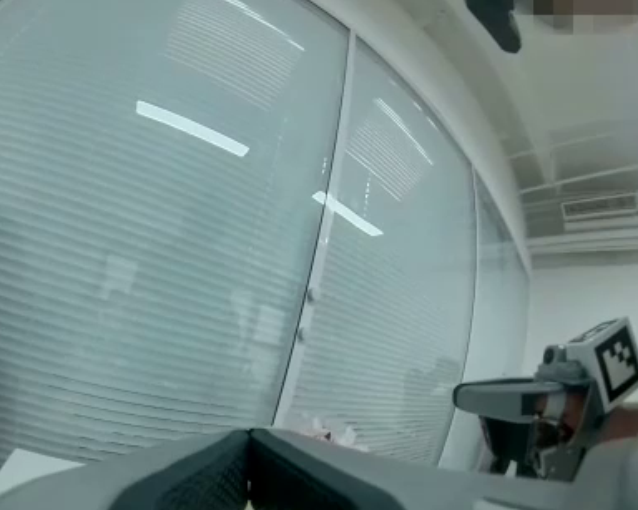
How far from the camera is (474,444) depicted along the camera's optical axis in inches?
56.83

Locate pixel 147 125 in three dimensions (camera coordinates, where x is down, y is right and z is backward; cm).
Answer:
(-28.7, -32.9, -42.7)

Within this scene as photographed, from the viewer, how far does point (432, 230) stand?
1.078 m

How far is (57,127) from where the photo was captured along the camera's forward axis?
309mm

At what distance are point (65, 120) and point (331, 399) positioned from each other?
35.25 inches

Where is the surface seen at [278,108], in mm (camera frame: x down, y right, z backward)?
(-396, -92, -651)

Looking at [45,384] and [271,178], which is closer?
[45,384]

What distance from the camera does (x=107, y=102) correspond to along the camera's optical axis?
378mm

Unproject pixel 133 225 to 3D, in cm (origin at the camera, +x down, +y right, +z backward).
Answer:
(-7.0, -33.0, -38.4)

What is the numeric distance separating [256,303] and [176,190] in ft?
0.942

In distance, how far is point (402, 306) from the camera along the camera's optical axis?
0.859 meters

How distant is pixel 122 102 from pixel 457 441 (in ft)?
6.689

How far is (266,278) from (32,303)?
0.464 m

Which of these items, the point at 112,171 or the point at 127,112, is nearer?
the point at 112,171

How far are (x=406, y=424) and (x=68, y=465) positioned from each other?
1.044 m

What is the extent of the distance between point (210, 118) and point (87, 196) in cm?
31.7

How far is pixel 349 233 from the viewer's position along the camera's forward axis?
72.9cm

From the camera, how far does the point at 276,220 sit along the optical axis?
23.00 inches

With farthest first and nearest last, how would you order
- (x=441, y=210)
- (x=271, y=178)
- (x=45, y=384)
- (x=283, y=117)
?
(x=441, y=210) → (x=283, y=117) → (x=271, y=178) → (x=45, y=384)

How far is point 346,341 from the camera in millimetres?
664

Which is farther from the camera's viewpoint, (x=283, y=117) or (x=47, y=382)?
(x=283, y=117)

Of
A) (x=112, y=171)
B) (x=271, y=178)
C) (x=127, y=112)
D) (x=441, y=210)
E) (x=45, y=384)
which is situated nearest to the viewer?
(x=45, y=384)

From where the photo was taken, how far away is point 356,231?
0.748m
